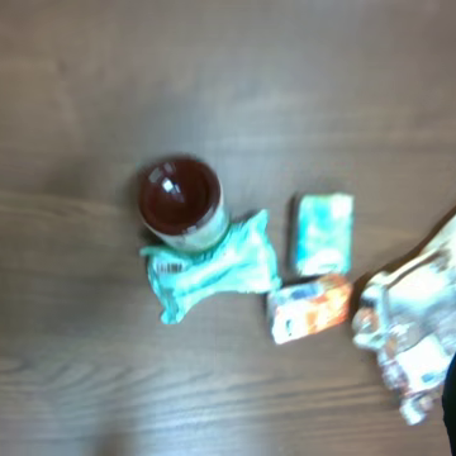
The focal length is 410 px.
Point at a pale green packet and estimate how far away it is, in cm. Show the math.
Location: (237, 266)
Endpoints: (152, 287), (273, 249)
Span in the image = √((273 − 152)² + (287 − 249)²) = 127 px
True span ≈ 11.8 cm
Depth = focal length × true span ÷ span in the image = 410 × 11.8 ÷ 127 = 38.1 cm
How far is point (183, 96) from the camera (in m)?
0.388
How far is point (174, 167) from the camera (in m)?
0.309
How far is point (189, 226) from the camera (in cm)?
30.2
